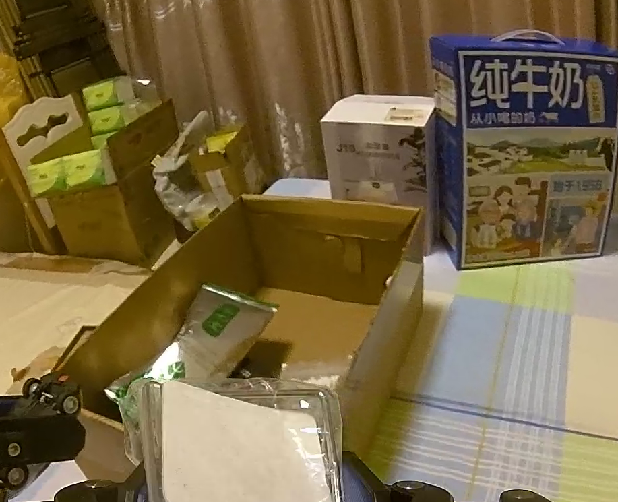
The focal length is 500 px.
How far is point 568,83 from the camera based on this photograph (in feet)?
1.615

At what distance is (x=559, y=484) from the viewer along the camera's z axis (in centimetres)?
34.3

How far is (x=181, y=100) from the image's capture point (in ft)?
6.075

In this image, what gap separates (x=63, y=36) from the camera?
1.672 m

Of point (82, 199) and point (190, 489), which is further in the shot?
point (82, 199)

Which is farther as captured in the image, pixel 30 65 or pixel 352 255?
pixel 30 65

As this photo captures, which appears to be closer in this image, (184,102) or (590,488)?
(590,488)

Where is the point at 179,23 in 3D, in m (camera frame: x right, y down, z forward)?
(-0.447, -0.860, 1.700)

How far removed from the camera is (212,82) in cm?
177.4

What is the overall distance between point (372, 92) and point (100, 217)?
0.905m

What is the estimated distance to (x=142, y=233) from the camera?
51.55 inches

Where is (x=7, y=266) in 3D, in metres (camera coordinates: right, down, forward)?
(-0.954, 0.017, 1.410)

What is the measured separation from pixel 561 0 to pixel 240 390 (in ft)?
4.952

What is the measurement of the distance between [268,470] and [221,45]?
178.0 cm

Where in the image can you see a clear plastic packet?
(247,468)

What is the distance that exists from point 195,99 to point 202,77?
3.87 inches

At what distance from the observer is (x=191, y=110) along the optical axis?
1.858 m

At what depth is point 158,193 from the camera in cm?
126.6
